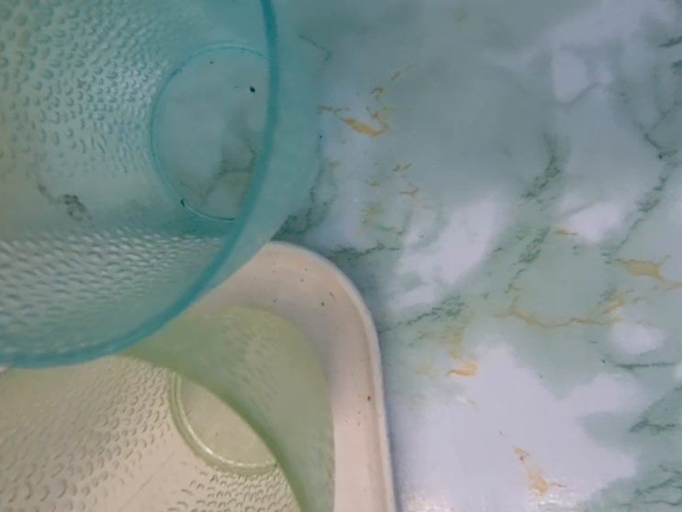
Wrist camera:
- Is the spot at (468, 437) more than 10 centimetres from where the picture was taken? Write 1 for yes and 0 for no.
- 1
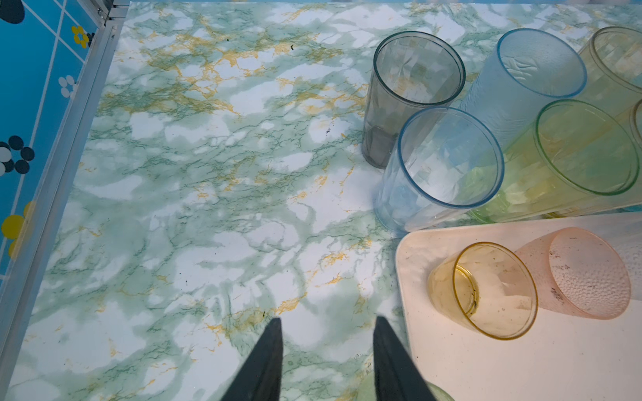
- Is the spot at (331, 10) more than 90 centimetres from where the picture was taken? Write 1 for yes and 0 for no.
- 0
